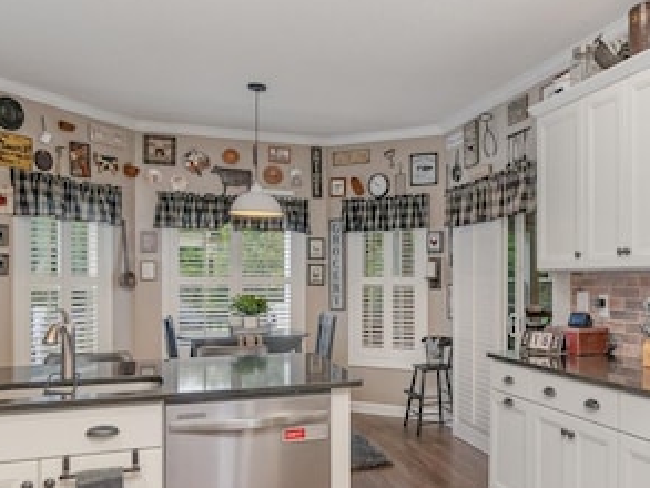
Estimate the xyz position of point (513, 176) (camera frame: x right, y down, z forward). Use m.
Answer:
(1.27, -0.46, 4.37)

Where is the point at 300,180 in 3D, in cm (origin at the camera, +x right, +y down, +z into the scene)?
(-18, -60, 683)

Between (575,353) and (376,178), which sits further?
(376,178)

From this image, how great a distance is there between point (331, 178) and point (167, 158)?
4.83 ft

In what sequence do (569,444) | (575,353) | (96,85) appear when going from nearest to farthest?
(569,444), (575,353), (96,85)

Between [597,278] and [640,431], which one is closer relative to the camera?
[640,431]

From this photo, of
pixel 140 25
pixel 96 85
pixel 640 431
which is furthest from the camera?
pixel 96 85

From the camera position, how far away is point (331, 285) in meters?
6.79

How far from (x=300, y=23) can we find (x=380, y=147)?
8.89ft

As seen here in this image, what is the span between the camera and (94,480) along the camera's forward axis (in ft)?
8.21

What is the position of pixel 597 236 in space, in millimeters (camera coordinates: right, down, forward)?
(1352, -46, 3122)

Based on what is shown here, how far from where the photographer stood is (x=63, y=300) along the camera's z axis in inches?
227

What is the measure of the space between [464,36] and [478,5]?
450 mm

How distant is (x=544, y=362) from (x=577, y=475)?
0.62 meters

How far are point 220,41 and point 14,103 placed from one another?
1920 millimetres

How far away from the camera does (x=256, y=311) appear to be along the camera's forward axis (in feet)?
18.7

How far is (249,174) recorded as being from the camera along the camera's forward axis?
22.2 ft

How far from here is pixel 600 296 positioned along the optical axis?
354 cm

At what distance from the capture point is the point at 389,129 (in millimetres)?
6380

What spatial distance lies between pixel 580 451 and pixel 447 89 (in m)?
3.05

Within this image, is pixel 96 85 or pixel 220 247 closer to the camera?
pixel 96 85

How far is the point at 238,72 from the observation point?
491 centimetres

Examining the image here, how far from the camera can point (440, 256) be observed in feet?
19.6
